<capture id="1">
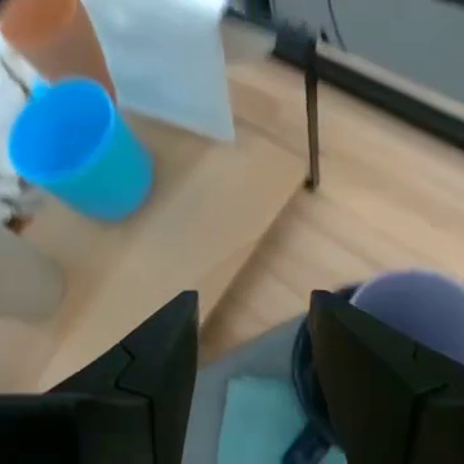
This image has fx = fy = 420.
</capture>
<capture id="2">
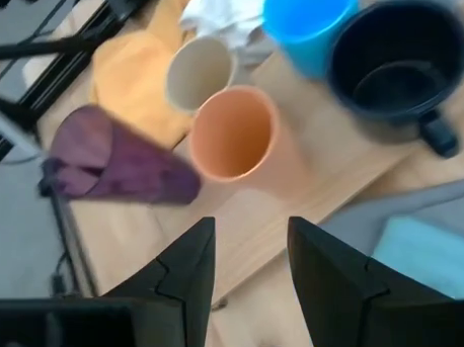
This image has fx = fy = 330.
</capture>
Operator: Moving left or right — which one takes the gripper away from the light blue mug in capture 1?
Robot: right
